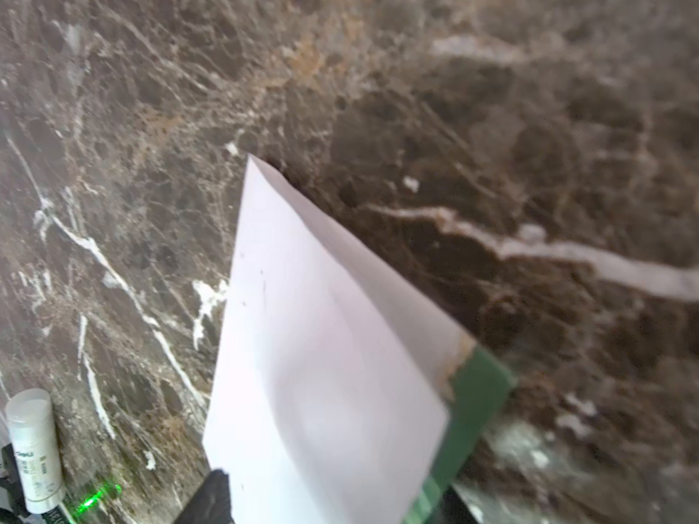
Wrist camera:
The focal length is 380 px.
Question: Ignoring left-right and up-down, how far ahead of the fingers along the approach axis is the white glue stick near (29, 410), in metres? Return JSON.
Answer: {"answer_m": 0.12}

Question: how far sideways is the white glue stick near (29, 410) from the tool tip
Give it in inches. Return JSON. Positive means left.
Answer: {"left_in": 8}

